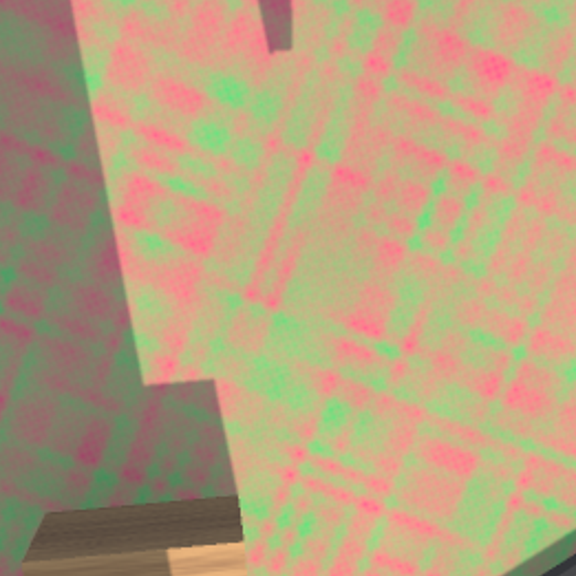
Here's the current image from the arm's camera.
1. Give the 3D distance separating the surface at (x=237, y=488) and the surface at (x=453, y=570).
50 millimeters
2. how far apart the surface at (x=404, y=263) and the surface at (x=182, y=252)
46 millimeters
3. How far away does the surface at (x=453, y=570) sit from the point where this was shot?
255 millimeters
4. Give me the range from the camera to the surface at (x=237, y=488).
250 millimeters
5. i need the depth for the surface at (x=404, y=263)
249 millimeters
6. Give me the range from the camera to the surface at (x=32, y=429).
246 millimeters
7. how about the surface at (x=182, y=252), is it farther than 100 millimeters from the camera
yes
